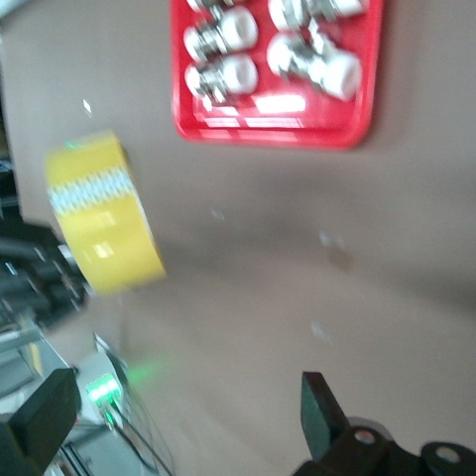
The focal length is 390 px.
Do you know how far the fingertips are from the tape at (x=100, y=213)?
The gap is 15.2 cm.

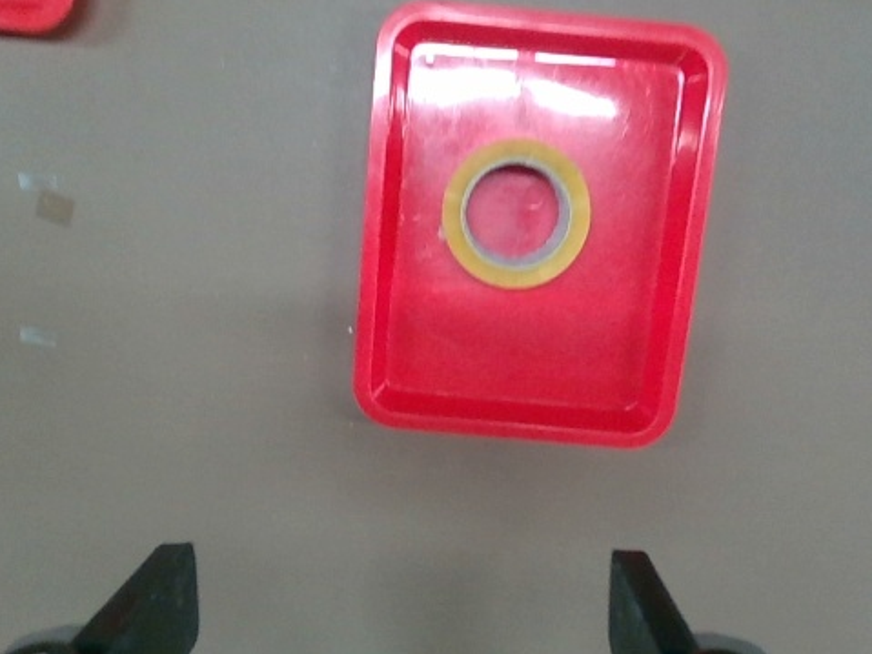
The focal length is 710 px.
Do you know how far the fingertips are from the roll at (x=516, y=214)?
The gap is 43.9 cm.

